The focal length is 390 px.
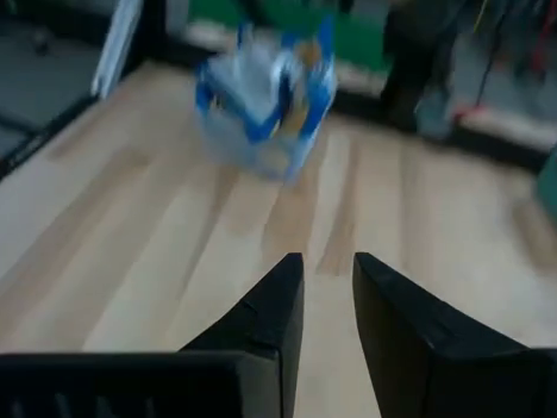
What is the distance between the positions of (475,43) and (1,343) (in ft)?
14.018

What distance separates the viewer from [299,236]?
36.6 cm

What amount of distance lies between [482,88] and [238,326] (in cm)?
339.6

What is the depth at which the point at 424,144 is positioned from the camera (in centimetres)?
53.2

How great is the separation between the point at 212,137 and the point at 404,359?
0.358 meters

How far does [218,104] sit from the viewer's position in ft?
1.243

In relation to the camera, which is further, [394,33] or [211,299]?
[394,33]

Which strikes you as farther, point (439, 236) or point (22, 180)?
point (439, 236)

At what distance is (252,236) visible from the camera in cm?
35.6

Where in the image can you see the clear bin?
[261, 156]

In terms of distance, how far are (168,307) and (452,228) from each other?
0.995 ft

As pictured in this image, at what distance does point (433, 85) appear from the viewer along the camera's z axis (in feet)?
1.634

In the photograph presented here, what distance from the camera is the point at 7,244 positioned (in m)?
0.305

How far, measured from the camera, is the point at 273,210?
1.263 feet

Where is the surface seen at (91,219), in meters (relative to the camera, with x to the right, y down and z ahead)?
(-0.157, 0.009, 0.336)

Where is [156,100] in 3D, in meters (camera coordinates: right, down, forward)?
(-0.148, -0.132, 0.484)

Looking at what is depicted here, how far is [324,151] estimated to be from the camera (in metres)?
0.475

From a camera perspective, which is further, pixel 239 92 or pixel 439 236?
pixel 439 236
